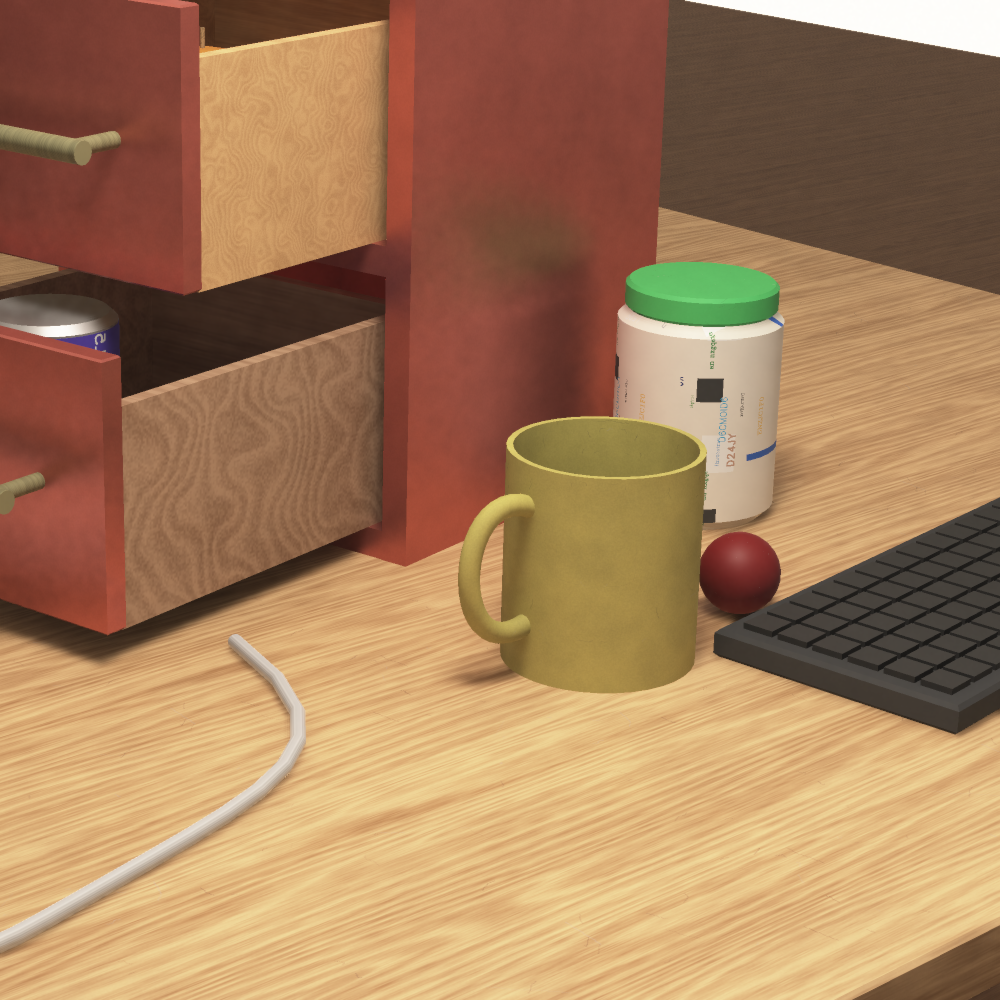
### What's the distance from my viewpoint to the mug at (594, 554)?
Approximately 114 centimetres

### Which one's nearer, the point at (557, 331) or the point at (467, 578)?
The point at (467, 578)

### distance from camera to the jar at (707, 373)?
Approximately 133 centimetres

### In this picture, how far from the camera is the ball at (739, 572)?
Approximately 123 centimetres

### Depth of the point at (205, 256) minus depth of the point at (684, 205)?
Approximately -364 centimetres

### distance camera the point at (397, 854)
Approximately 101 centimetres

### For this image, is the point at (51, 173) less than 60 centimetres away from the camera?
No

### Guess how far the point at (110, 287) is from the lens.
Approximately 138 centimetres

